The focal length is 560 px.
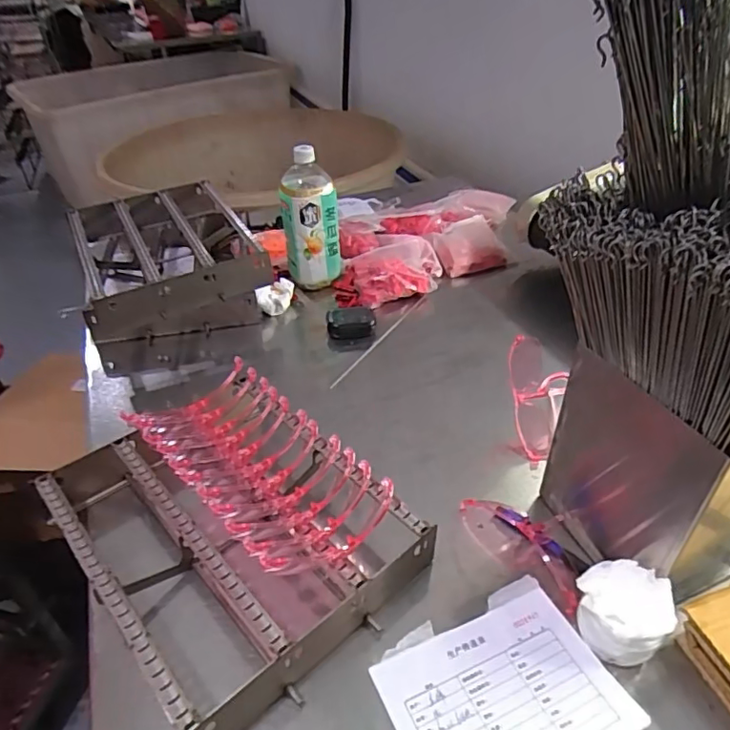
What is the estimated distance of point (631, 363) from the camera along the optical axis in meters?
0.44

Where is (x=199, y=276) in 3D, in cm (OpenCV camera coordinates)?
(-23.8, -12.8, 80.3)

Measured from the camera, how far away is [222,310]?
2.794 ft

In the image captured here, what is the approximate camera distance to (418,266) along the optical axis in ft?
3.22

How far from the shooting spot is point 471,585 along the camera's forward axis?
52.5cm

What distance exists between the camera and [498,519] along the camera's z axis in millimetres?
576

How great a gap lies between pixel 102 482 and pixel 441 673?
400 millimetres

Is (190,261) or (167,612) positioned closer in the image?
(167,612)

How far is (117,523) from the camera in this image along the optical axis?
64.3cm

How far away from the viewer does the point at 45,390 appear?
3.422 feet

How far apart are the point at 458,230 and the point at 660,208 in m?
0.71

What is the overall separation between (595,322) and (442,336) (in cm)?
41.0

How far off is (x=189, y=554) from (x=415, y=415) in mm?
318

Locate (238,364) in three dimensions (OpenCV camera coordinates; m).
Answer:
(-0.146, -0.001, 0.641)

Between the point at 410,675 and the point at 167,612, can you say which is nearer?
the point at 410,675

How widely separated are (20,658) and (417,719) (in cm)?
102.1

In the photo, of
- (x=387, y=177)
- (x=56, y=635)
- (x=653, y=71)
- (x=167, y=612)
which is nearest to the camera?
(x=653, y=71)

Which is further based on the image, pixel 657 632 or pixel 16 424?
pixel 16 424

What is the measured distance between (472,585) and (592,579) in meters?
0.11

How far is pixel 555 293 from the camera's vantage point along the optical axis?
109.2 centimetres

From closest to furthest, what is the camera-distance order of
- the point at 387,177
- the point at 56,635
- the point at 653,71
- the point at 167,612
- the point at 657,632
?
the point at 653,71 → the point at 657,632 → the point at 167,612 → the point at 56,635 → the point at 387,177

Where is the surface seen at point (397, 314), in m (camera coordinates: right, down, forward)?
(0.054, -0.085, 0.940)

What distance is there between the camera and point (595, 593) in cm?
45.4
